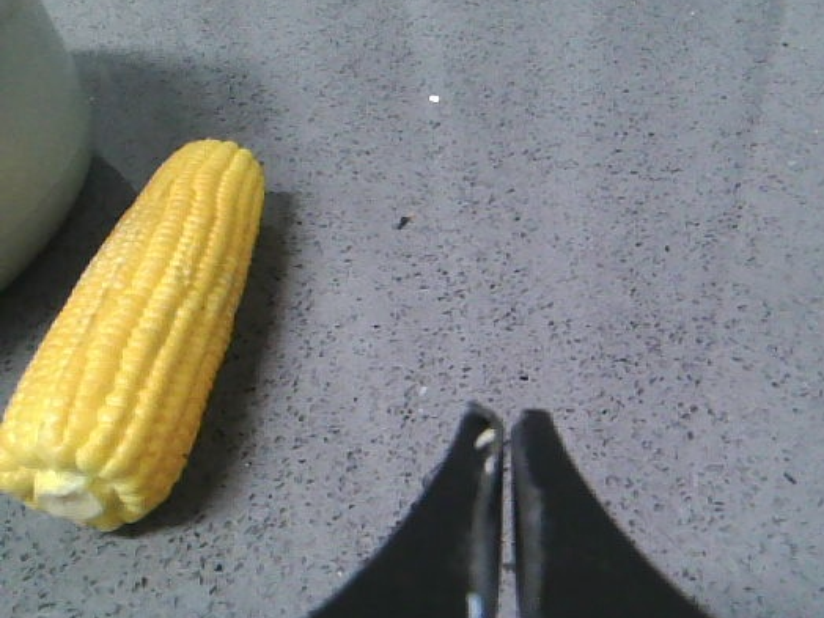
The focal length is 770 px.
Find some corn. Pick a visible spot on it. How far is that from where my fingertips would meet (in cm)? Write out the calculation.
Where the fingertips would meet: pixel (513, 462), depth ≈ 11.7 cm
Corn: pixel (103, 415), depth ≈ 21.3 cm
Ahead = object depth − fingertip depth = 21.3 − 11.7 = 9.6 cm
Right of the fingertips ≈ -11.2 cm
Down from the fingertips ≈ 1.3 cm
Distance = √(ahead² + right² + down²) = √(9.6² + (-11.2)² + 1.3²) = 14.8 cm
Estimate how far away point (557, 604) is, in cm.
6.7
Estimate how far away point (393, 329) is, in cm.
28.8
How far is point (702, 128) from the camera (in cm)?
37.6
